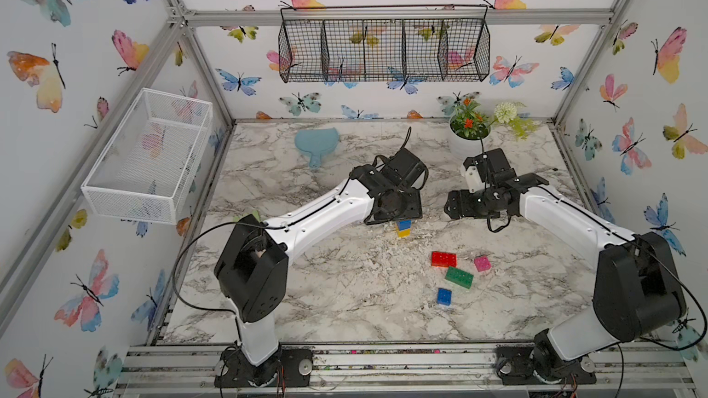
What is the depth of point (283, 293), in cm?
50.0
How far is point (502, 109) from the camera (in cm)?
99.3
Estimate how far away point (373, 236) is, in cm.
95.3
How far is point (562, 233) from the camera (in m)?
0.555
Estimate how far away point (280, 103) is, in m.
1.217
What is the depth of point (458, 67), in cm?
112.4
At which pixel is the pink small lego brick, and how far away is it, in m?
(482, 263), 0.886 m
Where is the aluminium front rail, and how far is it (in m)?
(670, 367), 0.763 m
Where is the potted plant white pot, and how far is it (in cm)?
(469, 128), 101.1 cm
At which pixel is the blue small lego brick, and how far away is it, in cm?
(444, 297), 83.7 cm
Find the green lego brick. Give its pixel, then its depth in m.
(463, 279), 0.864 m
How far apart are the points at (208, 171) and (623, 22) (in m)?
1.315
